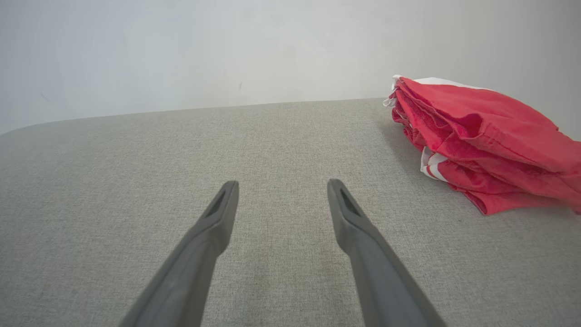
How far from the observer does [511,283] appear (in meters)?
0.155

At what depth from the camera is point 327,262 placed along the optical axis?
0.175 m

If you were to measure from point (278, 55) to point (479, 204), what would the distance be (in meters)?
0.535

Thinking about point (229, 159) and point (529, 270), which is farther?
point (229, 159)

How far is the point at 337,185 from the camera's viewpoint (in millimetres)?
105

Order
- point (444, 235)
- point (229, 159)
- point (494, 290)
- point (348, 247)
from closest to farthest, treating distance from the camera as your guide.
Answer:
point (348, 247), point (494, 290), point (444, 235), point (229, 159)

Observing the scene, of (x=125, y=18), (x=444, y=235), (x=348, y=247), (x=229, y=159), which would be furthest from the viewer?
(x=125, y=18)

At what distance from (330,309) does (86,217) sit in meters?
0.249

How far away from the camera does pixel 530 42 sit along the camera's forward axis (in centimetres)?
52.6

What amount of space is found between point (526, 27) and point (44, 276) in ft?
3.208

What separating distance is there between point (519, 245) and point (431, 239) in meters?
0.072

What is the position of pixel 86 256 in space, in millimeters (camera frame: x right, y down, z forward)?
(-180, 67, 189)

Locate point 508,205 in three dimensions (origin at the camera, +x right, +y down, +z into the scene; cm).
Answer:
(19.8, 2.3, 19.4)

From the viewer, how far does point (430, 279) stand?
162mm

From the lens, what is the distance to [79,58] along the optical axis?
55.5 cm

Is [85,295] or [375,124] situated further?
[375,124]

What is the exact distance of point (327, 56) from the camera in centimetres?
56.0

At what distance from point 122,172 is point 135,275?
0.149 meters

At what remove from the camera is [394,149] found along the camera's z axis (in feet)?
0.902

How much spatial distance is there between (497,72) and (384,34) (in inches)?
13.22

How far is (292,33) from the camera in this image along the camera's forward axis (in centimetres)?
53.3

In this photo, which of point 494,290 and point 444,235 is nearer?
point 494,290

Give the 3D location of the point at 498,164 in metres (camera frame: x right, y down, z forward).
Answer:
(0.175, -0.014, 0.182)
